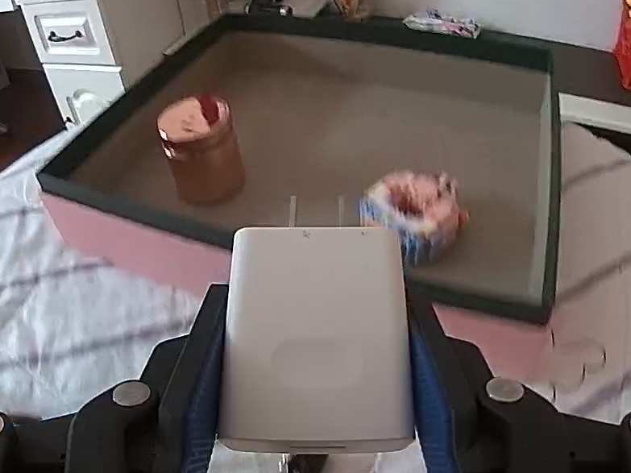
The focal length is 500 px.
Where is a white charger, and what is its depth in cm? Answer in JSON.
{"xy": [315, 330], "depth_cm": 9.8}
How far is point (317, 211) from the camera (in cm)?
30.0
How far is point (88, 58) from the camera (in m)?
1.070
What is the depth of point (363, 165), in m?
0.330
